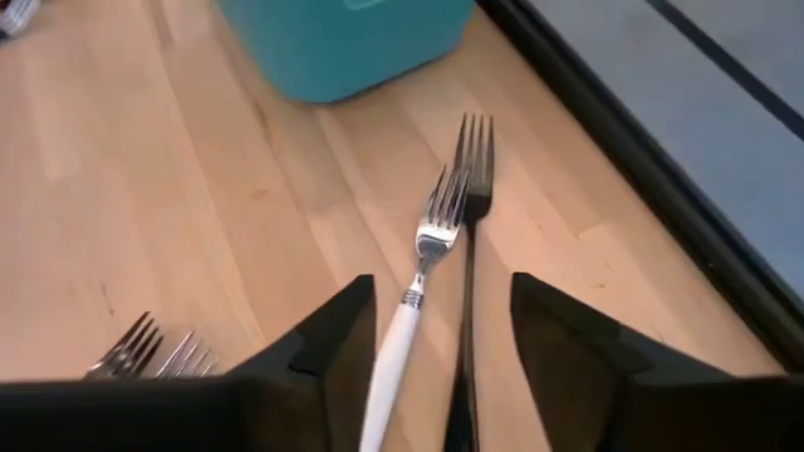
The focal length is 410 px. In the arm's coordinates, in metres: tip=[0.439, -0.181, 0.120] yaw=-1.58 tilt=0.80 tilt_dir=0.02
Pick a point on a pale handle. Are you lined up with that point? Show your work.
Pale handle: at (395, 350)
Spot straight below the gripper: (427, 358)
Error right in the image ≈ -0.018 m
Error up in the image ≈ 0.004 m
Image right, in the arm's axes = (cos(yaw), sin(yaw)) = (cos(-1.58), sin(-1.58)) = (-0.009, -1.000)
Image up, in the arm's axes = (-sin(yaw), cos(yaw)) = (1.000, -0.009)
Move = error right * image right + error up * image up = -0.018 * (-0.009, -1.000) + 0.004 * (1.000, -0.009) = (0.004, 0.018) m
Goal = tip + move = (0.439, -0.181) + (0.004, 0.018) = (0.443, -0.163) m
Length of the move = sqrt(0.004^2 + 0.018^2) = 0.018 m
Lined up (within 0.02 m)? 0.018 < 0.02, so yes
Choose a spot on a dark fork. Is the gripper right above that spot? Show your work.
Dark fork: at (123, 362)
Spot straight below the gripper: (427, 358)
Error right in the image ≈ -0.163 m
Error up in the image ≈ -0.003 m
Image right, in the arm's axes = (cos(yaw), sin(yaw)) = (cos(-1.58), sin(-1.58)) = (-0.009, -1.000)
Image up, in the arm's axes = (-sin(yaw), cos(yaw)) = (1.000, -0.009)
Move = error right * image right + error up * image up = -0.163 * (-0.009, -1.000) + (-0.003) * (1.000, -0.009) = (-0.002, 0.163) m
Goal = tip + move = (0.439, -0.181) + (-0.002, 0.163) = (0.437, -0.018) m
Length of the move = sqrt((-0.002)^2 + 0.163^2) = 0.163 m
Lined up (within 0.02 m)? 0.163 >= 0.02, so no
